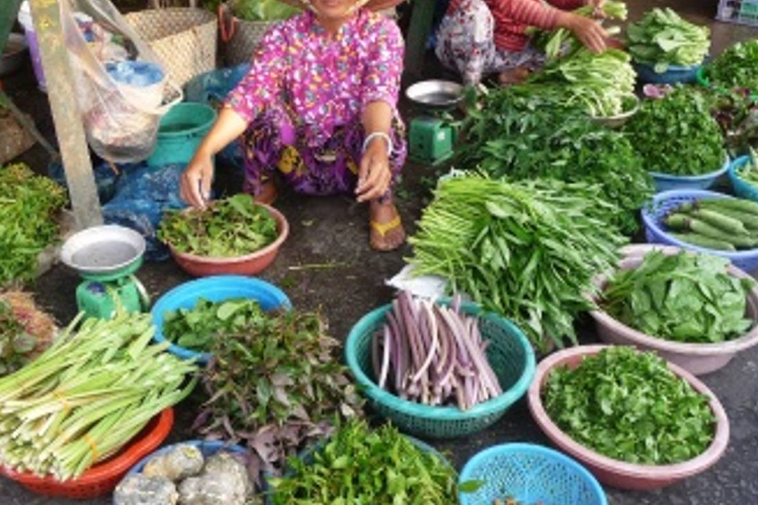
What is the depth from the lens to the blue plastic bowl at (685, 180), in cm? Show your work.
Opposite edges: (651, 180), (731, 160)
True span across the view ≈ 39.1 cm
Span in pixels = √((731 - 651)² + (180 - 160)²) = 82 px
Focal length ≈ 790 px
Distance from the camera = focal length × true span / span in pixels = 790 × 39.1 / 82 = 376.7 cm
